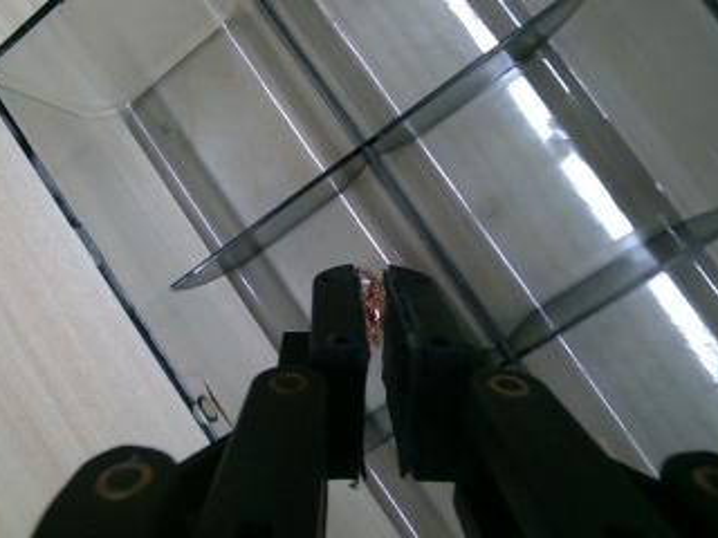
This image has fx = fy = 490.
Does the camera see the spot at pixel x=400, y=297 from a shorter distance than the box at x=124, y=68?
Yes
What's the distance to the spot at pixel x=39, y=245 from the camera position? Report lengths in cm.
15.2 cm
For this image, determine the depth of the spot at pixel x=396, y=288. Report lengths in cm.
10.0 cm
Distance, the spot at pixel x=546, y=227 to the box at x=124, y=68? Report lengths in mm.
133 mm
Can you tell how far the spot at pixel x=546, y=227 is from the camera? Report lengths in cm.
13.4 cm
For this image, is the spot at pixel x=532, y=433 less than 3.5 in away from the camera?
Yes
